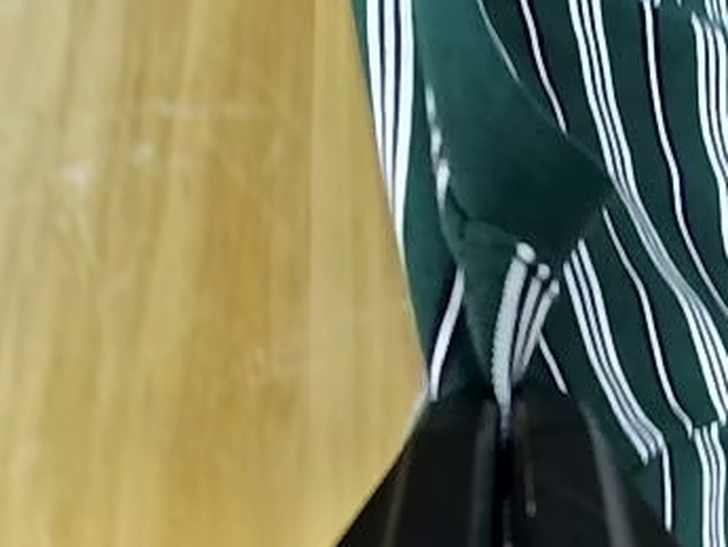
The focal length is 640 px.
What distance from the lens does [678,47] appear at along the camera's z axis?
202 mm

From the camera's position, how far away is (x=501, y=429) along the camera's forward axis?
75 mm

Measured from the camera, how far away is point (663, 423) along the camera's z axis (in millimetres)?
157

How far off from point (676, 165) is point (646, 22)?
4.7cm

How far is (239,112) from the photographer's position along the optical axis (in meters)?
0.164

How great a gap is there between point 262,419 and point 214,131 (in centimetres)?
6.9

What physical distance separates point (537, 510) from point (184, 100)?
13.3 centimetres

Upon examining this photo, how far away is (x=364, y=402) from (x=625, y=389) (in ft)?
0.227

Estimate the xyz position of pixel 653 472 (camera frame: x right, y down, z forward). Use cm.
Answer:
(7.3, 5.0, 15.1)

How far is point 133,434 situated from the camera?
0.134 meters

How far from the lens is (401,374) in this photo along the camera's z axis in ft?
0.491

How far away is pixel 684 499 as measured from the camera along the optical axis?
151mm

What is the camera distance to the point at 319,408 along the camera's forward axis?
0.145 m

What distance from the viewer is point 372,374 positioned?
0.149m

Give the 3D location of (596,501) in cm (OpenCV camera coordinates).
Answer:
(2.4, 2.3, 6.2)

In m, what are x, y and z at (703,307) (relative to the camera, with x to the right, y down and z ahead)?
(0.098, 0.009, 0.175)
